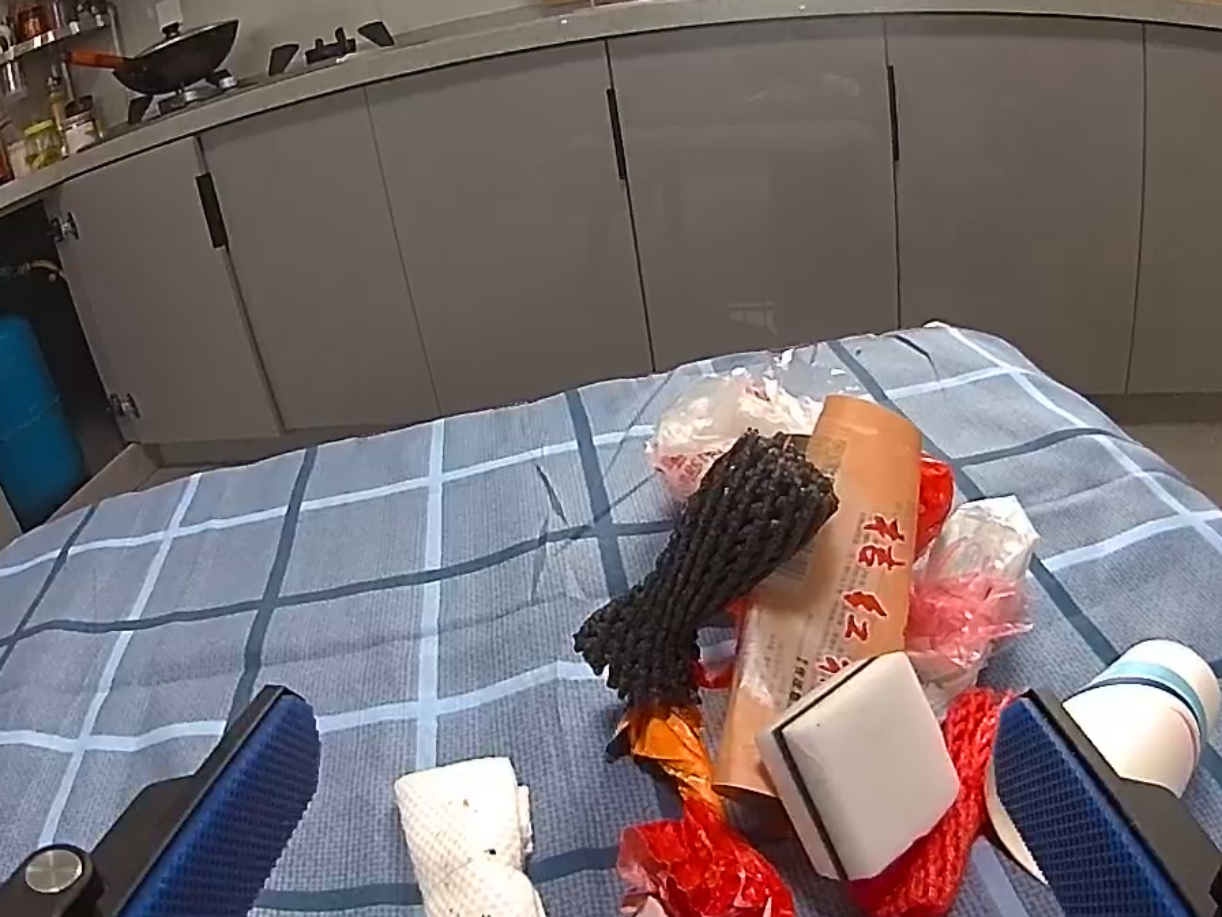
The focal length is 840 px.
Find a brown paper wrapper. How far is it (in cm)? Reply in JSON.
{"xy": [822, 615], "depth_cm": 29.8}
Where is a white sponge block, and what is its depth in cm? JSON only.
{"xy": [858, 769], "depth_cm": 23.4}
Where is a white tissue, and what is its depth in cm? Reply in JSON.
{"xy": [465, 818], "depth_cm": 29.4}
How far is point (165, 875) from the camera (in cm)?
6.7
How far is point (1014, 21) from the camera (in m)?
1.044
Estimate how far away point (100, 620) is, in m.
0.453
